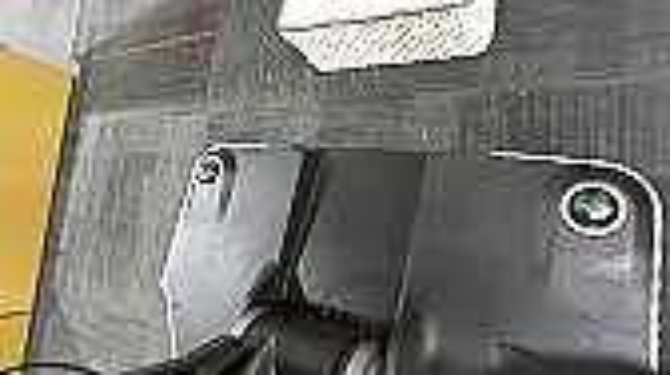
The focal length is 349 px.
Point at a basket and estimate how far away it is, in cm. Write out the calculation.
Position in the image: (397, 25)
Edges: (280, 35), (492, 35)
Size in pixels = 492 − 280 = 212 px
Actual size ≈ 40.5 cm
Distance from the camera = focal length × actual size / size in pixels = 349 × 40.5 / 212 = 66.7 cm
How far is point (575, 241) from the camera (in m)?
0.342
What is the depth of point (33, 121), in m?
1.276
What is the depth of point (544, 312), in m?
0.341
